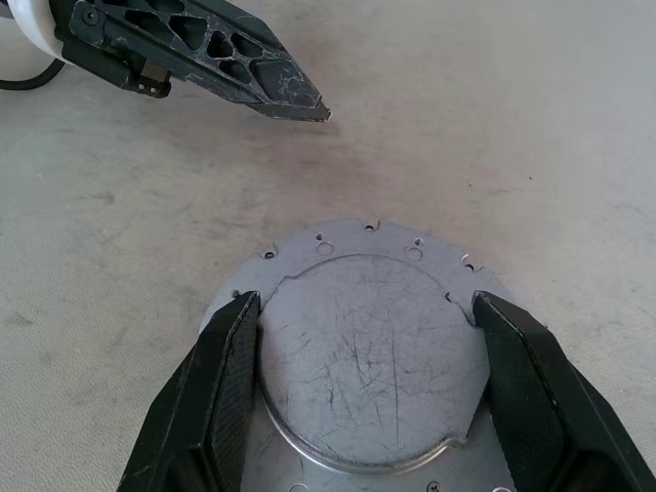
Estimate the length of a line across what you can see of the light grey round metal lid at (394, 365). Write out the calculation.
Actual span ≈ 6.6 cm
Edges: (312, 226), (443, 447)
Apparent span = sqrt((443 - 312)^2 + (447 - 226)^2) = 257 px
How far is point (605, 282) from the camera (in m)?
0.12
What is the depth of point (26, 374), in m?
0.11
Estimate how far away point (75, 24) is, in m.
0.12
